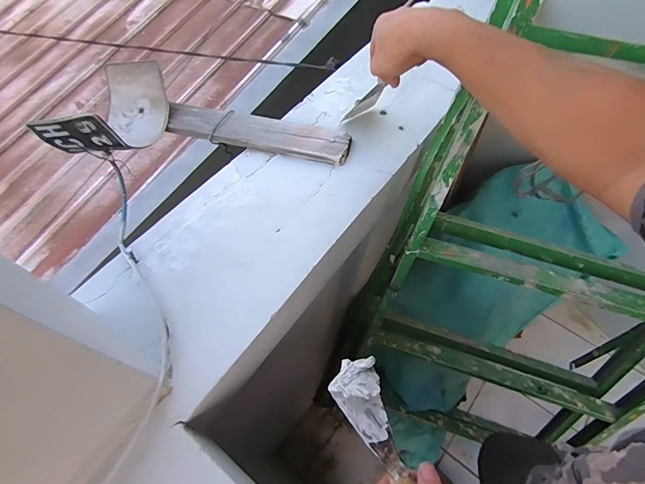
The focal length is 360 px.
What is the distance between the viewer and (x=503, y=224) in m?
1.004

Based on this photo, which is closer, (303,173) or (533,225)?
(303,173)

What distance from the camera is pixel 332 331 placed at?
0.847m

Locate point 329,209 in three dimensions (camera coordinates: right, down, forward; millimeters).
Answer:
(10, -45, 505)

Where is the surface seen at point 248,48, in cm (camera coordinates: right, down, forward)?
(-48.1, -125.9, 236.0)

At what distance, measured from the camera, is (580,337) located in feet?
4.174

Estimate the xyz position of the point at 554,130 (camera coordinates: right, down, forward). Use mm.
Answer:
(186, -89, 290)

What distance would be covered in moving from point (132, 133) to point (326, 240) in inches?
15.26

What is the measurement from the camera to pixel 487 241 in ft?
2.064

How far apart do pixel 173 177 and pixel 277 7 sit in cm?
139.4

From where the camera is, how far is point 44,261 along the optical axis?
183.7 centimetres

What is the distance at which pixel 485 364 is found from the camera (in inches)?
30.51

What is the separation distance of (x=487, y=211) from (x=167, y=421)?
3.083ft

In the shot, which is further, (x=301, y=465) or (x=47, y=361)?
(x=301, y=465)

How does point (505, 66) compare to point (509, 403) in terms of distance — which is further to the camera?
point (509, 403)

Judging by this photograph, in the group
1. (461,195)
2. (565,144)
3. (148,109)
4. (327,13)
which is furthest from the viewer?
(327,13)

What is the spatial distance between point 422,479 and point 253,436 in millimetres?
390

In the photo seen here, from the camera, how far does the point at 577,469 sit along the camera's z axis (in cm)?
31.2

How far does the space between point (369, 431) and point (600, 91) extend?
320mm

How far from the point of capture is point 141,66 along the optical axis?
0.591 metres

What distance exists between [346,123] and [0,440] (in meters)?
0.558

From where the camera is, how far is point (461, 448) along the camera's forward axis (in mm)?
1131

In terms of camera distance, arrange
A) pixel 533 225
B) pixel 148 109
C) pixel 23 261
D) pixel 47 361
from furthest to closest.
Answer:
1. pixel 23 261
2. pixel 533 225
3. pixel 148 109
4. pixel 47 361
